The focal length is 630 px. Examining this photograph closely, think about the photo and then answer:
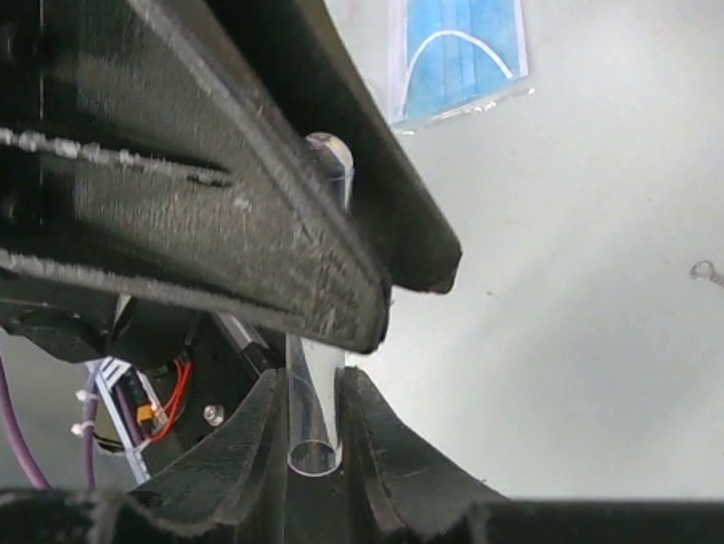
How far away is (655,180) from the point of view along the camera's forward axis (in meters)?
0.329

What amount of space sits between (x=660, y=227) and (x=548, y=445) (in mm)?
120

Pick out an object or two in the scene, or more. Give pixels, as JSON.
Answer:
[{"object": "short clear tube", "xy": [317, 408]}]

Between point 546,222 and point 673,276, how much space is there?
2.80 inches

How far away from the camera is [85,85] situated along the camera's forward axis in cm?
11.4

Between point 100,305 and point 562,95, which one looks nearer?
point 100,305

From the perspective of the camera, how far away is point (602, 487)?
0.282m

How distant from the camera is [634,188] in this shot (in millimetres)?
332

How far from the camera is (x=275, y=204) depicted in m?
0.105

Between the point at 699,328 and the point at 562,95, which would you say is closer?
the point at 699,328

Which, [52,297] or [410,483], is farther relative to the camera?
[52,297]

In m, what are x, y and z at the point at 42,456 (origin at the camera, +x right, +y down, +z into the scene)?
(-0.263, 0.151, 0.489)

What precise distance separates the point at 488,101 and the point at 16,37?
0.329 meters

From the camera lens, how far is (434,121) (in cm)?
41.8

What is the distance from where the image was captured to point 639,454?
11.05 inches

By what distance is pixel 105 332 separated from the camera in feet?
1.194

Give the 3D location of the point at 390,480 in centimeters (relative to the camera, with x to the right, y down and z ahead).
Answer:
(0.4, 2.7, 8.1)

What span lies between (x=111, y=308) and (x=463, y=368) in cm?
20.2
